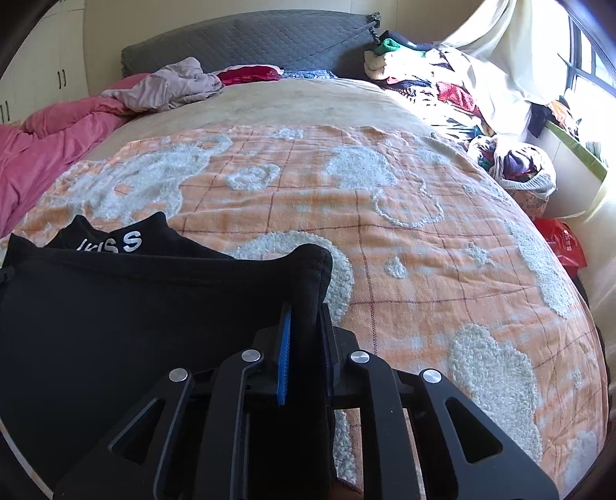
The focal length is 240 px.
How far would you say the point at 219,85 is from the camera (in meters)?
0.852

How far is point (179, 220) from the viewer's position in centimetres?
21.0

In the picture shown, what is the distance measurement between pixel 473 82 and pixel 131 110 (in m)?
1.840

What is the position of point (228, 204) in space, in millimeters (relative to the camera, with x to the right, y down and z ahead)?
(-78, -48, 226)

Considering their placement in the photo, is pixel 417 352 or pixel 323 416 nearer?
pixel 323 416

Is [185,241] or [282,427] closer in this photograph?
[282,427]

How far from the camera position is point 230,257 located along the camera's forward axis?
0.551 feet

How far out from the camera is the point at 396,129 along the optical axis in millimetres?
443

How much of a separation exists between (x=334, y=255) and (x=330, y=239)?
0.059 feet

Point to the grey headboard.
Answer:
[246, 39]

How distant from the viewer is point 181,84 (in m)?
0.704

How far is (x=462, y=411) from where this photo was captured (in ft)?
0.148

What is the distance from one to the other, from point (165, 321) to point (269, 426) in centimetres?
9.7

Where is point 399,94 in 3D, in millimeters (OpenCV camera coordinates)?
(539, -918, 1069)

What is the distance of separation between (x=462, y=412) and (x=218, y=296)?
14.4cm

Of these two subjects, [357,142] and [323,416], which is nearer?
[323,416]

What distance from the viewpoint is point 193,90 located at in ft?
2.449

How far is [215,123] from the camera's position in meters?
0.459
